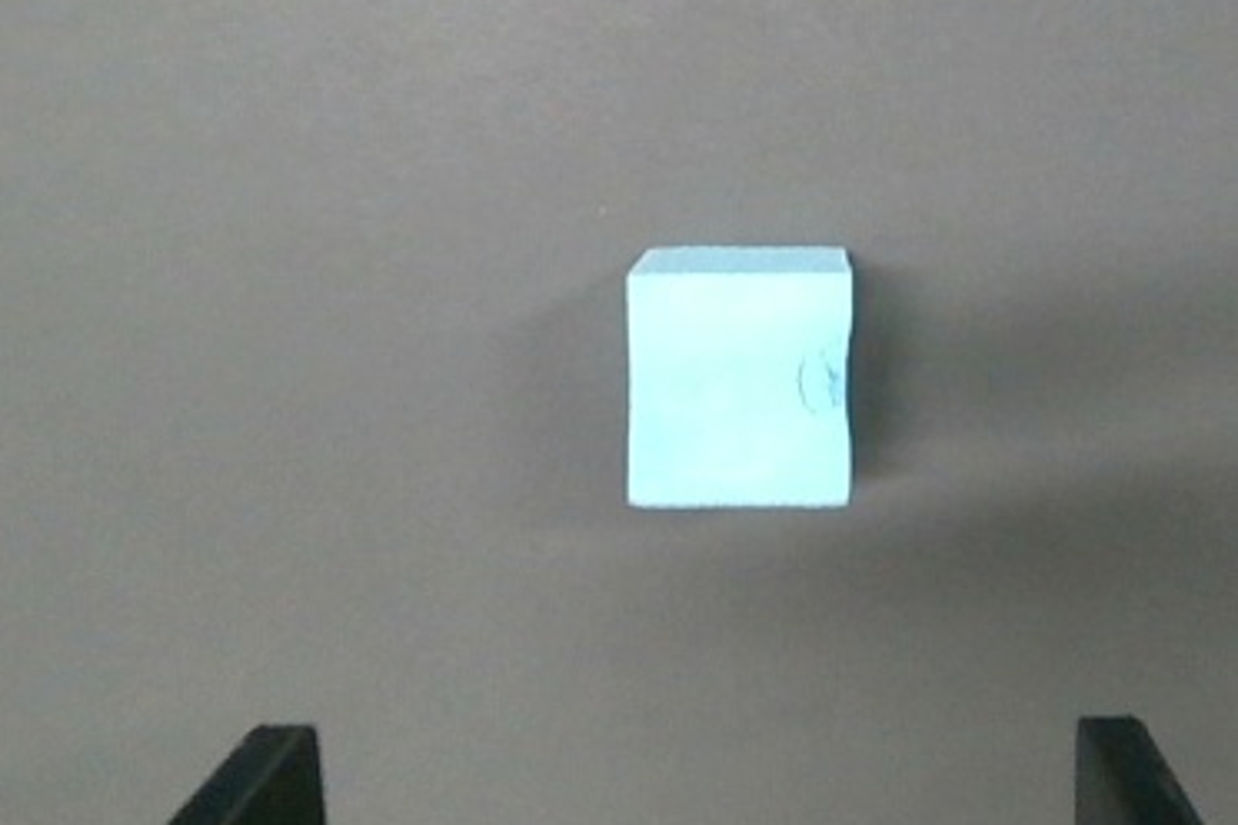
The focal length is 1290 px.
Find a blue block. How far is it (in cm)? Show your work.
Pixel: (733, 327)
Edge pixels: (630, 377), (846, 377)
Span in pixels = 846 - 630 = 216 px
True span ≈ 5.5 cm
Distance = focal length × true span / span in pixels = 1290 × 5.5 / 216 = 32.8 cm
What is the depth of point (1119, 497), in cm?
38.8
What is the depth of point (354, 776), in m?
0.41
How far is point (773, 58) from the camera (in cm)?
36.9
